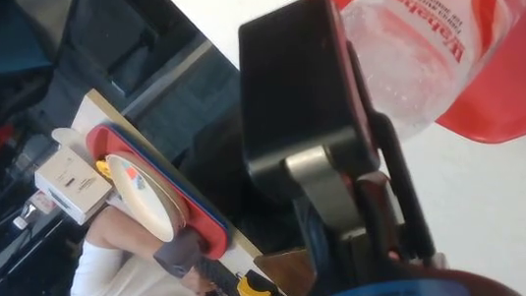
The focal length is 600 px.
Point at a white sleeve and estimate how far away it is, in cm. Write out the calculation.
Position in the image: (99, 266)
Edge pixels: (75, 272), (109, 282)
Apparent size = sqrt((109 - 75)**2 + (282 - 272)**2) = 35 px
True size ~ 10.5 cm
Distance = focal length * true size / apparent size = 600 * 10.5 / 35 = 180.0 cm
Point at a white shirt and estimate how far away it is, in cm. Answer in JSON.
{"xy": [117, 288], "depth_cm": 184.9}
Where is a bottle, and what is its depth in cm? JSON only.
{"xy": [430, 22], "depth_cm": 25.5}
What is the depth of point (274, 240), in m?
1.767
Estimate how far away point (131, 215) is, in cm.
175.1
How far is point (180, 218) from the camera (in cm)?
127.6
